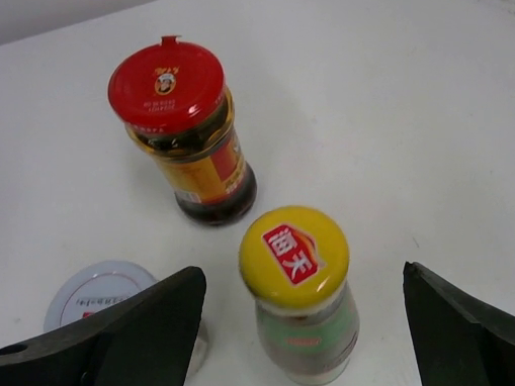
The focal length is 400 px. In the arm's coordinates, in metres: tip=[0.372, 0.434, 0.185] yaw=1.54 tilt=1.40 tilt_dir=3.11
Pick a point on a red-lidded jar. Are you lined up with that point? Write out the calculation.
Red-lidded jar: at (170, 97)
Going straight down, the gripper lands at: (303, 273)
Offset right in the picture ≈ -0.073 m
Offset up in the picture ≈ 0.109 m
Picture right, in the arm's axes = (cos(yaw), sin(yaw)) = (cos(1.54), sin(1.54)) = (0.031, 1.000)
Picture up, in the arm's axes = (-sin(yaw), cos(yaw)) = (-1.000, 0.031)
Move = offset right · picture right + offset up · picture up = -0.073 · (0.031, 1.000) + 0.109 · (-1.000, 0.031) = (-0.111, -0.070) m
Goal = tip + move = (0.372, 0.434) + (-0.111, -0.070) = (0.261, 0.364) m
Distance to move = √((-0.111)² + (-0.070)²) = 0.131 m
Lined up (within 0.02 m)? 0.131 ≥ 0.02, so no
